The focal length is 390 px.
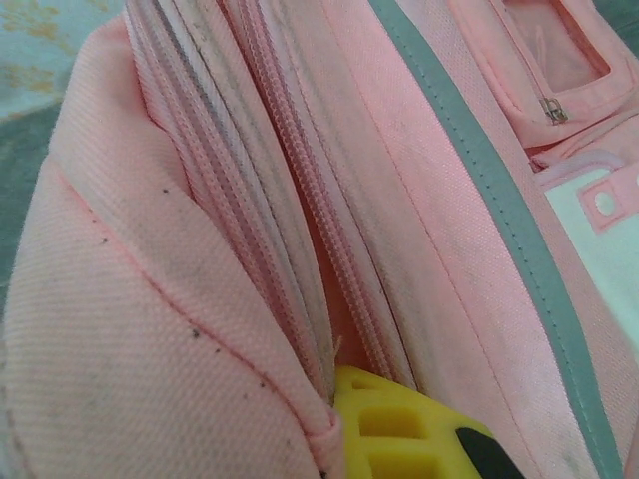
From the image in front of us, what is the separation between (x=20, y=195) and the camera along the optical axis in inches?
18.24

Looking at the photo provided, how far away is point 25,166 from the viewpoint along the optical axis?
47.2 centimetres

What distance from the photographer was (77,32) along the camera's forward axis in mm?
404

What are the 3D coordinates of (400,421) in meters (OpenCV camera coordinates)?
(0.014, 0.034, 0.071)

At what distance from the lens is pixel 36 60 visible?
0.429 metres

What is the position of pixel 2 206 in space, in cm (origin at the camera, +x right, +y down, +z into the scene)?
(-38.7, -3.6, 46.6)

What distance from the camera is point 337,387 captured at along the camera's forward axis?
0.077 meters

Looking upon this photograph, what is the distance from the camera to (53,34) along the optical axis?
0.402m

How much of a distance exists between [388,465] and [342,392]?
0.018 metres

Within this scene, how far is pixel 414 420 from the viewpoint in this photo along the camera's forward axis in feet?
0.225

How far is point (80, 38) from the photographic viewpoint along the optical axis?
0.410 m

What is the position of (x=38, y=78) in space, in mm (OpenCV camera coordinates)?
(-334, -185, 453)

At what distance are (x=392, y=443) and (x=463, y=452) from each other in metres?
0.010

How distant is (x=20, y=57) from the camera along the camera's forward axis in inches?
16.63
